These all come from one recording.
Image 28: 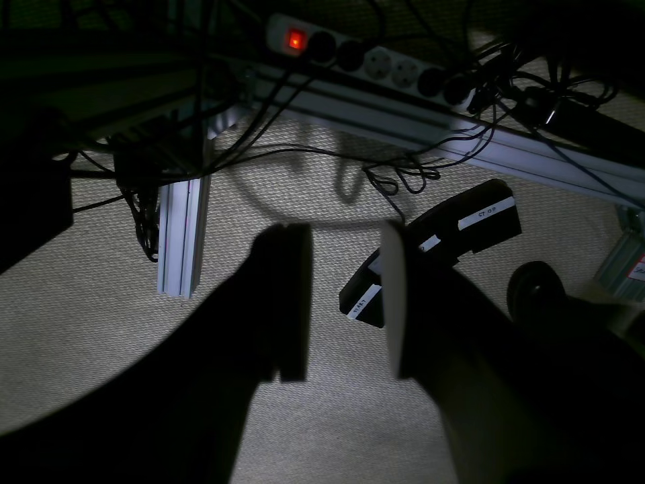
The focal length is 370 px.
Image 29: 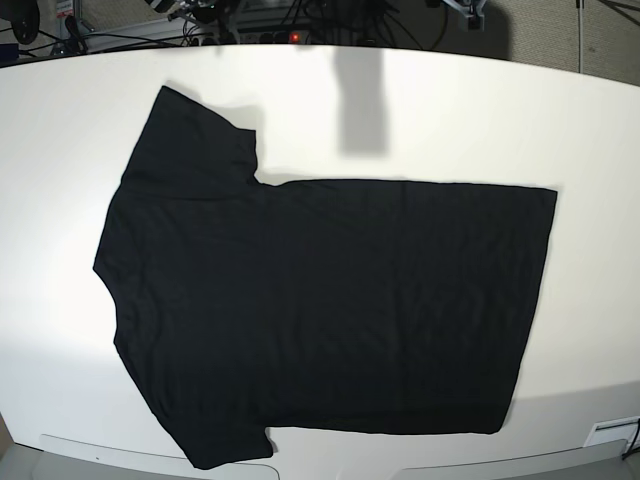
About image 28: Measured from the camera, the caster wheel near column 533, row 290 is 69.4 cm away.
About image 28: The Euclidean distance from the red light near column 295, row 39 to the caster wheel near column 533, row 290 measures 61.2 cm.
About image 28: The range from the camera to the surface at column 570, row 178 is 56.0 cm.
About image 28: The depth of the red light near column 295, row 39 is 52.3 cm.
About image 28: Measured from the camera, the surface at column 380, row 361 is 80.9 cm away.
